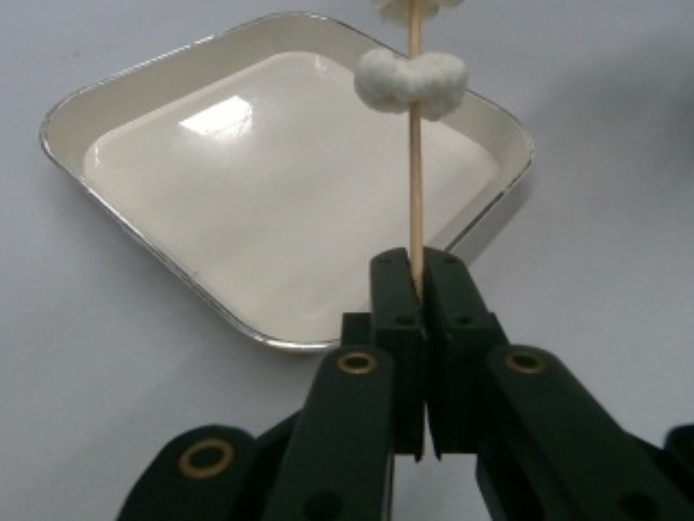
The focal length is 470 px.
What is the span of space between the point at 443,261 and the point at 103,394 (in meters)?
0.104

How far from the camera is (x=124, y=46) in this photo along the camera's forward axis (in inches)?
9.45

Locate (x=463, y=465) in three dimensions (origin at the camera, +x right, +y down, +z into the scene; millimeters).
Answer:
(33, 58, 131)

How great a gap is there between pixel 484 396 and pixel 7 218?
17.6cm

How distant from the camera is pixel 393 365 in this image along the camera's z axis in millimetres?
70

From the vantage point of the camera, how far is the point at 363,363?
72mm

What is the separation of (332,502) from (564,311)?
0.143 meters

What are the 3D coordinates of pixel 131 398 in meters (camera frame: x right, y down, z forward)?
(-0.061, 0.039, 0.135)

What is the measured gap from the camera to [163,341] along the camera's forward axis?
0.146 m

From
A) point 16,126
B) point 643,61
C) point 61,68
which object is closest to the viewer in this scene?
point 16,126

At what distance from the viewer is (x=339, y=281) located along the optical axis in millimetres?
163

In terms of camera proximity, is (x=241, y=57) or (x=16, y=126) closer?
(x=16, y=126)

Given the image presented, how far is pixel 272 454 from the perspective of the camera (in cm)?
6.4

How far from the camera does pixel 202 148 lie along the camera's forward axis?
198 millimetres

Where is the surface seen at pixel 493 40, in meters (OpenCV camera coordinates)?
(0.090, -0.135, 0.284)

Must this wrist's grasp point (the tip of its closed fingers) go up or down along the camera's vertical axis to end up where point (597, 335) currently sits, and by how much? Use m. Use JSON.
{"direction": "down", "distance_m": 0.019}

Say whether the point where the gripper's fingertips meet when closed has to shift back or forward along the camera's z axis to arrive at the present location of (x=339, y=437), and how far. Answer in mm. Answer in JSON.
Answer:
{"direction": "back", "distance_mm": 57}

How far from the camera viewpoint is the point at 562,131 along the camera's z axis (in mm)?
233

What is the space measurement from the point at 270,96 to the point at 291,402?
0.147m

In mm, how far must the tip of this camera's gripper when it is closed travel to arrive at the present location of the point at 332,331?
45

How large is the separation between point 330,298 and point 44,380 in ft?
0.284

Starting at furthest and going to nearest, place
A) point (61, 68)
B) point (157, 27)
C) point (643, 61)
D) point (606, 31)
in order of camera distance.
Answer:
point (606, 31)
point (643, 61)
point (157, 27)
point (61, 68)

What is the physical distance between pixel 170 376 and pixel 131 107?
122 mm

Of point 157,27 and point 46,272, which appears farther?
point 157,27

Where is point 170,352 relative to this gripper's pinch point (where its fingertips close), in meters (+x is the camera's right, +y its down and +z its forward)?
(-0.067, 0.020, 0.031)

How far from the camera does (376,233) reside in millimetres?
178

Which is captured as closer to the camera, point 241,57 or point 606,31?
point 241,57
